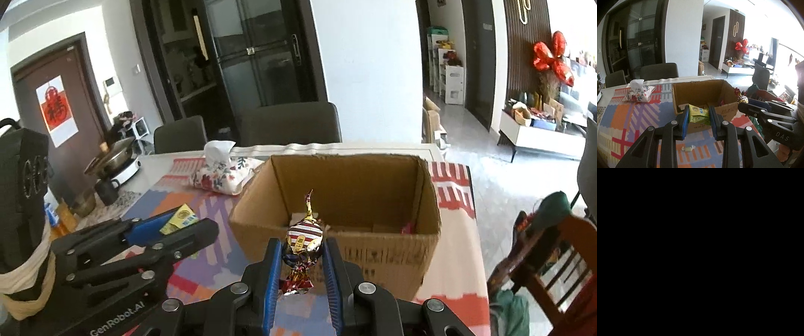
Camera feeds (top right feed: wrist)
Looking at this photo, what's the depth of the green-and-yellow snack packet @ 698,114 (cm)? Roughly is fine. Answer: 11 cm from the camera.
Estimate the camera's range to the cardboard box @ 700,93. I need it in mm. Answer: 359 mm from the camera.
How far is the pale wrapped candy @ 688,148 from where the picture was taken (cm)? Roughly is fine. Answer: Approximately 22 cm.
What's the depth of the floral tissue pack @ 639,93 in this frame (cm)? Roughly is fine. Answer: Depth: 36 cm.
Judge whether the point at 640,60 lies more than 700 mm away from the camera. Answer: Yes.
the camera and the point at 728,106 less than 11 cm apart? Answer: No.
